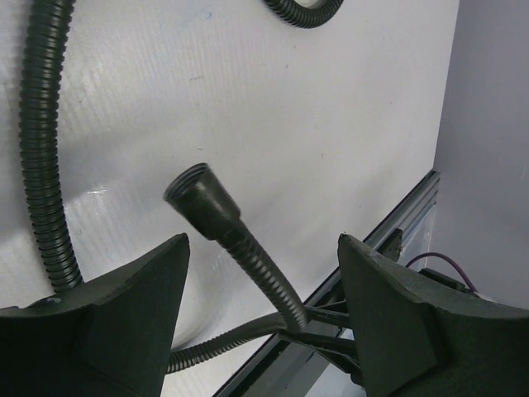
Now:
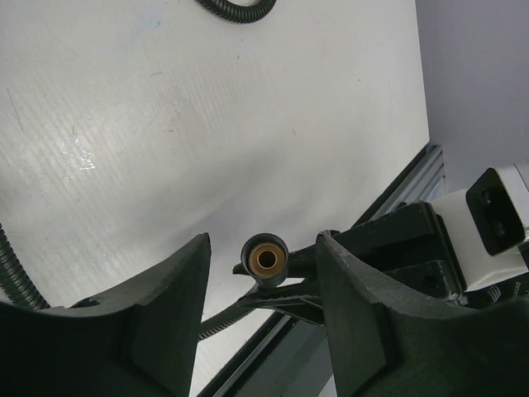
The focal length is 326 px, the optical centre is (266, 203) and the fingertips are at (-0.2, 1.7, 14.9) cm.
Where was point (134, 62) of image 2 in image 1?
[174, 61]
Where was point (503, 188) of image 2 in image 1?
out of view
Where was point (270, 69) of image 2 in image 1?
[315, 84]
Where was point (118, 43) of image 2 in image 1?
[160, 35]
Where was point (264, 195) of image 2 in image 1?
[278, 223]
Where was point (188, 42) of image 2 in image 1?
[239, 43]
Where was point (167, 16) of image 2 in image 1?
[221, 7]
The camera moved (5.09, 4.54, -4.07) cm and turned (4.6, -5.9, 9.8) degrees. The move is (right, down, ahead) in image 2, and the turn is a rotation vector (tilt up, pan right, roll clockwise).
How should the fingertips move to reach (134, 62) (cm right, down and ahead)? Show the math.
Match in image 1: (174, 61)
Lens distortion: small
Corrected for the turn = (174, 61) rotated by (-4.6, 5.9, -9.8) degrees = (192, 108)
Shift in x = 192 - 134 = 58 px
Pixels from centre = 192 - 266 = -74 px
Depth = (focal length × move right - pixels from centre × move ahead) / shift = (326 × 5.09 - (-74) × (-4.07)) / 58 = (1659.34 - 301.18) / 58 = 1358.16 / 58 = 23.4 cm
Right of the camera ≈ -9.6 cm
Down from the camera ≈ -10.3 cm
Offset = (right, down, depth) - fingertips = (-9.6, -10.3, 23.4) - (-0.2, 1.7, 14.9) = (-9.4, -12.0, 8.5) cm
Between the fingers? no
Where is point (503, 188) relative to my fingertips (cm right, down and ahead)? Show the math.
Match in image 1: out of view, so can't triangulate
Depth ≈ 16.6 cm
Right of the camera ≈ 12.3 cm
Down from the camera ≈ -0.8 cm
Offset = (right, down, depth) - fingertips = (12.3, -0.8, 16.6) - (-0.2, 1.7, 14.9) = (12.5, -2.5, 1.7) cm
Between the fingers? no
